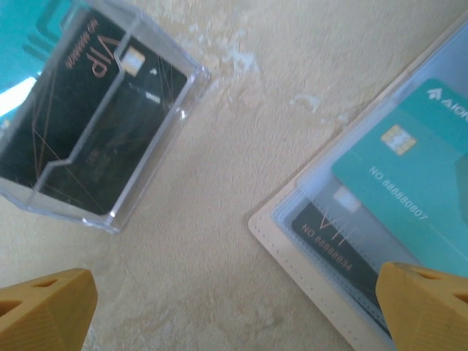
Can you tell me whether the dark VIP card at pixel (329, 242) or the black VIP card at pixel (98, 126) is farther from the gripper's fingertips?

black VIP card

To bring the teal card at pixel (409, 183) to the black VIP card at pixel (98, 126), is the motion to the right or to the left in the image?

left

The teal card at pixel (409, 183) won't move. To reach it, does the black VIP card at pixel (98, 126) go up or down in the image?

down

